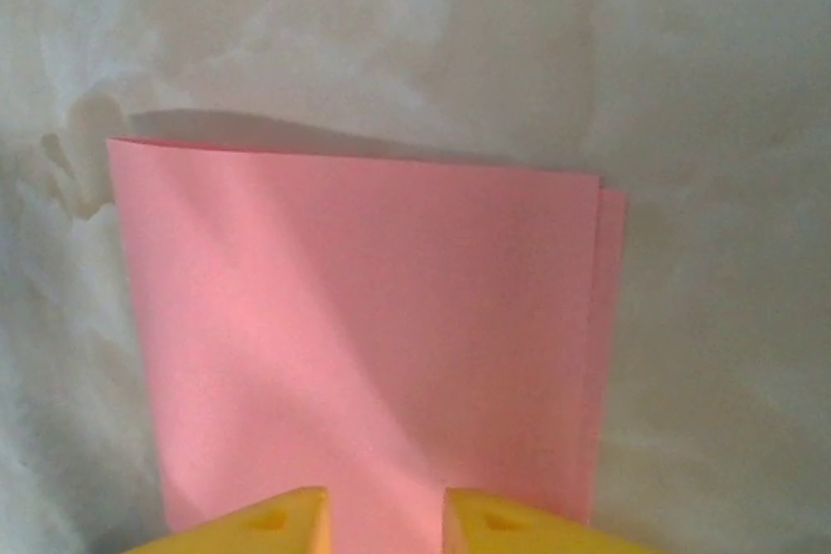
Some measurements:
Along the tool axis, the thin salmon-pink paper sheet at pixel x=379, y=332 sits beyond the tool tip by 1.7 centimeters.
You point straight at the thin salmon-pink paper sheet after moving 0.1 centimeters left and 2.1 centimeters up.
